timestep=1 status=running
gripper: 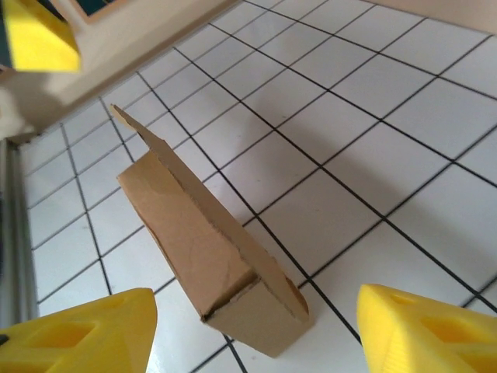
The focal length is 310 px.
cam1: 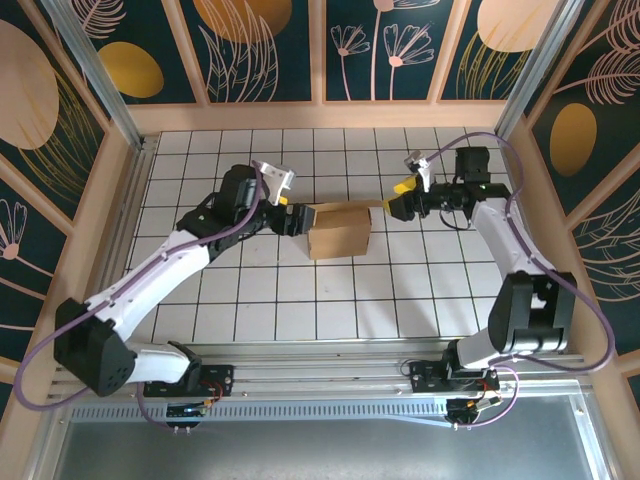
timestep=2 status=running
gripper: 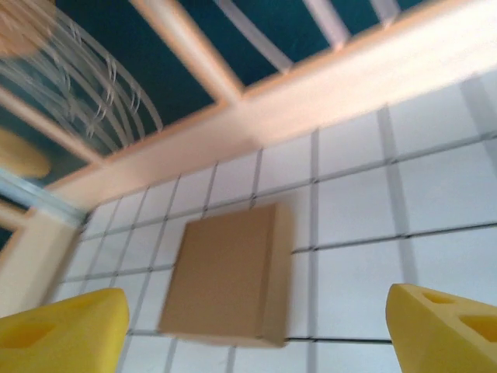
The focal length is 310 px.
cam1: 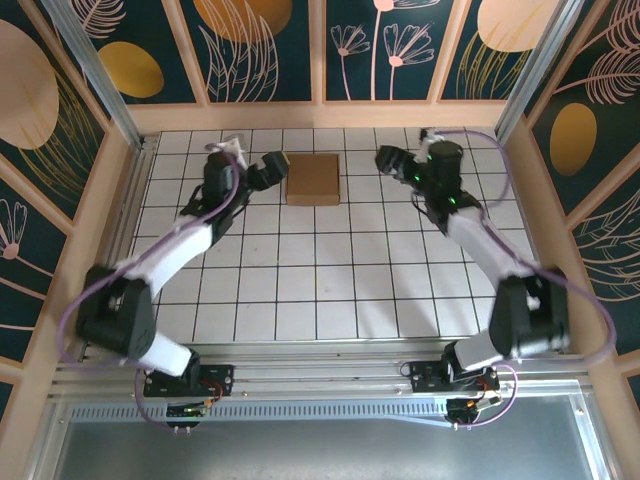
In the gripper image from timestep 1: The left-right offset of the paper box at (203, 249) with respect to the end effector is 0.029 m to the left.
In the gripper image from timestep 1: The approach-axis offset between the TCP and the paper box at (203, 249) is 0.080 m.
